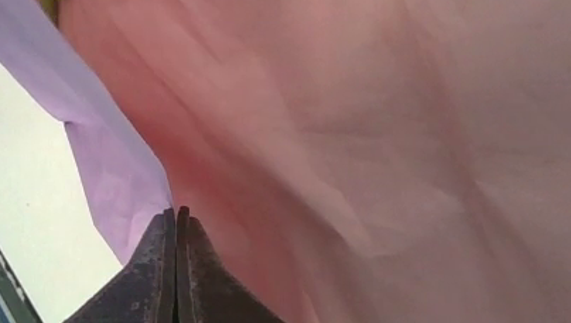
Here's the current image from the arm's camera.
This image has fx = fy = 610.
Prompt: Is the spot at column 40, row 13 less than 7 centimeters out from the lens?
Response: No

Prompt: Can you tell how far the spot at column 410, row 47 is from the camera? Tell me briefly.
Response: Close to 10.8 centimeters.

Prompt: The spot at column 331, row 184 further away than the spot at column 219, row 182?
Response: No

